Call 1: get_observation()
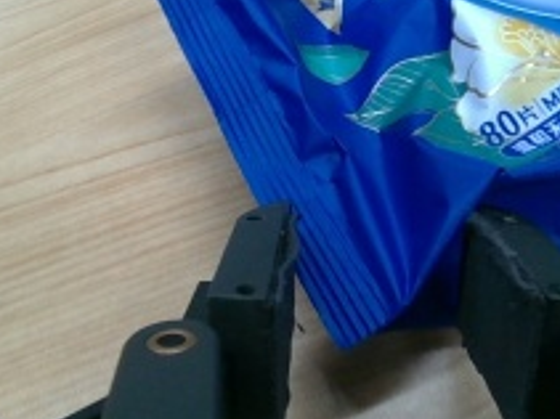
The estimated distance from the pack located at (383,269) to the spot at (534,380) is 30 millimetres.
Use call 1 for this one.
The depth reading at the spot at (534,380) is 71 millimetres.
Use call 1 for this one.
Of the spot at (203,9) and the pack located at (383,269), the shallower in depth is the pack located at (383,269).
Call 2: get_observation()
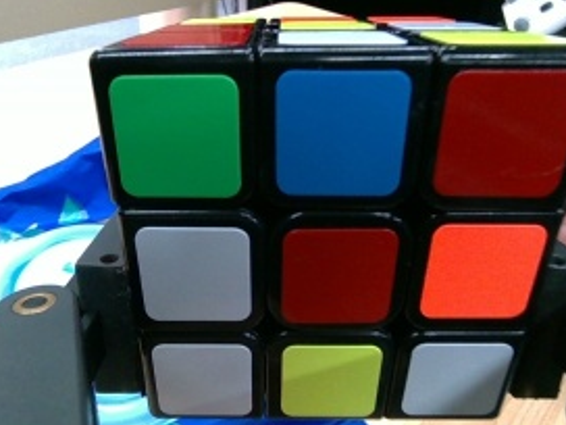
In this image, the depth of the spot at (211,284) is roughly 70 millimetres.
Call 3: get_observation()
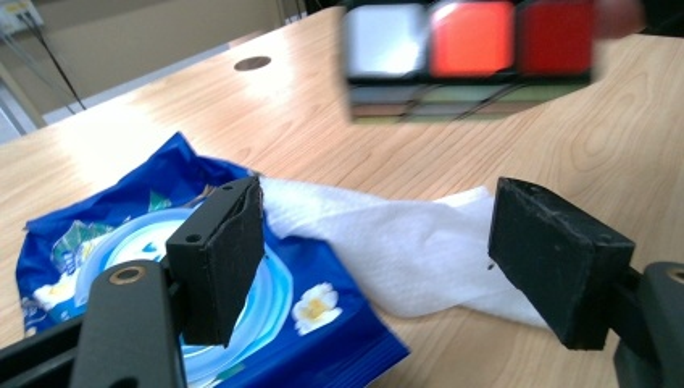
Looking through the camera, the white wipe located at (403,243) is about 179 millimetres away.
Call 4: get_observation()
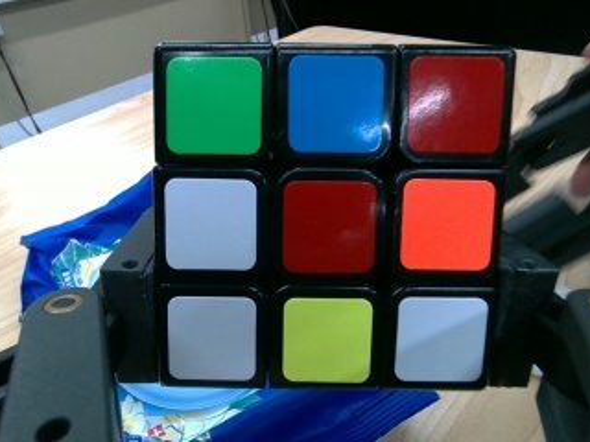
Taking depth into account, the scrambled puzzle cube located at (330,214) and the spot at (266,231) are 12 millimetres apart.
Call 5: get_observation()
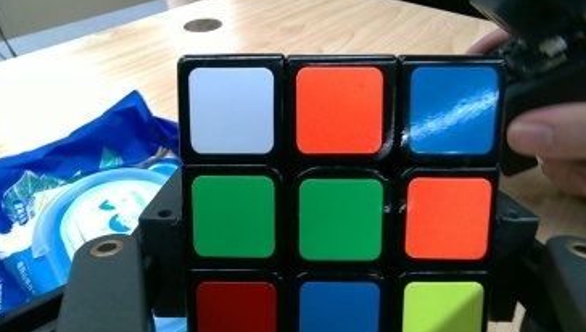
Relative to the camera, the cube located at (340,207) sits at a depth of 70 millimetres.
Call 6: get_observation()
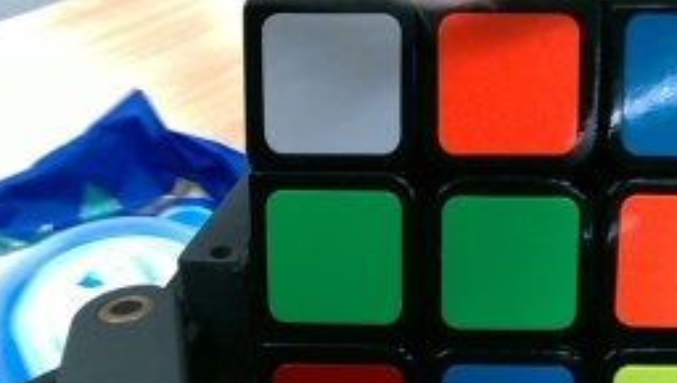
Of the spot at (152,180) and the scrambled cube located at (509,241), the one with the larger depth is the spot at (152,180).
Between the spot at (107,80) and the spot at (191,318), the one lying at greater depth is the spot at (107,80).
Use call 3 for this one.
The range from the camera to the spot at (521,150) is 252 millimetres.
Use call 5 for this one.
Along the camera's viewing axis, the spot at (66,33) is 1369 millimetres out.
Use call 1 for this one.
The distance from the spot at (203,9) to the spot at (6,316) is 85 millimetres.
